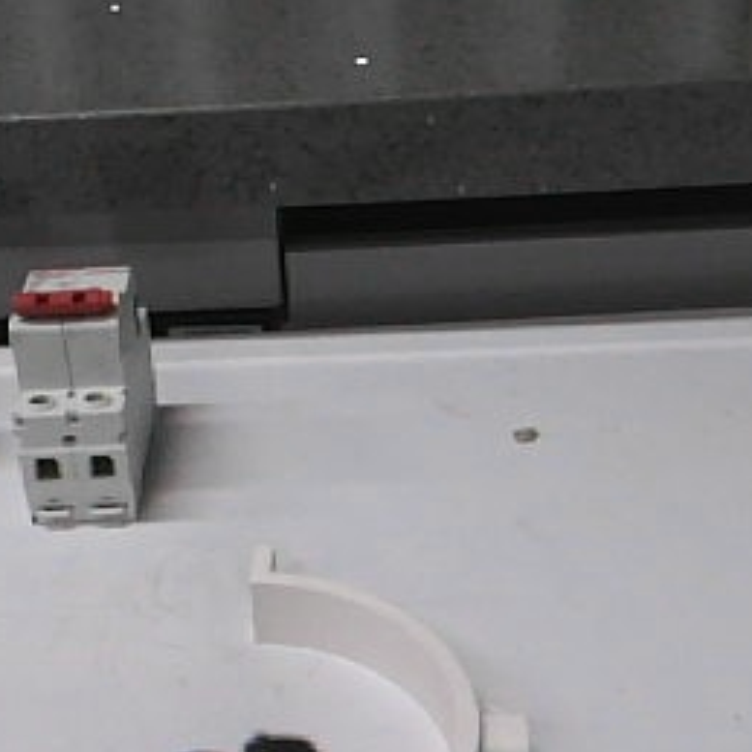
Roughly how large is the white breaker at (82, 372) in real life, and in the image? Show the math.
Real span ≈ 8.3 cm
Endpoints: (76, 272), (92, 524)
Span in pixels = √((92 − 76)² + (524 − 272)²) = 253 px
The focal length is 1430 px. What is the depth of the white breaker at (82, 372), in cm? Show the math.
Depth = focal length × real span ÷ span in pixels = 1430 × 8.3 ÷ 253 = 46.9 cm
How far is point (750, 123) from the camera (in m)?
0.52
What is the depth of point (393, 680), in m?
0.39
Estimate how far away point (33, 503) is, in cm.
46.5
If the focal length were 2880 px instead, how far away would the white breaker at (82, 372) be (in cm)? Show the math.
Depth = focal length × real span ÷ span in pixels = 2880 × 8.3 ÷ 253 = 94.5 cm
